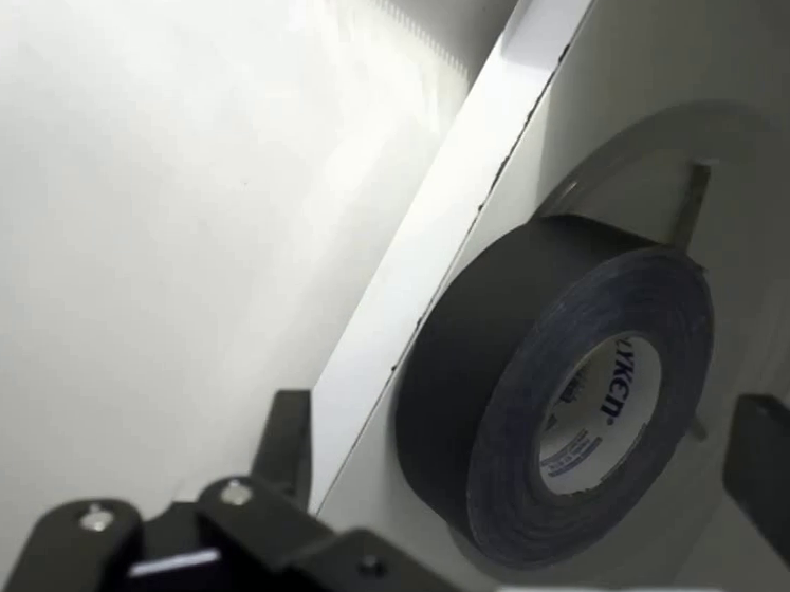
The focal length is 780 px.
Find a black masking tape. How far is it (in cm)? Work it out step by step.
Location: (552, 381)
Endpoints: (456, 529), (645, 240)
Size in pixels = √((645 − 456)² + (529 − 240)²) = 345 px
Real size ≈ 13.8 cm
Distance from the camera = focal length × real size ÷ size in pixels = 780 × 13.8 ÷ 345 = 31.2 cm
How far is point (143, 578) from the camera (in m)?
0.109
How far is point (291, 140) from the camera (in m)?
0.315
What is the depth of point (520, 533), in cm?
33.0
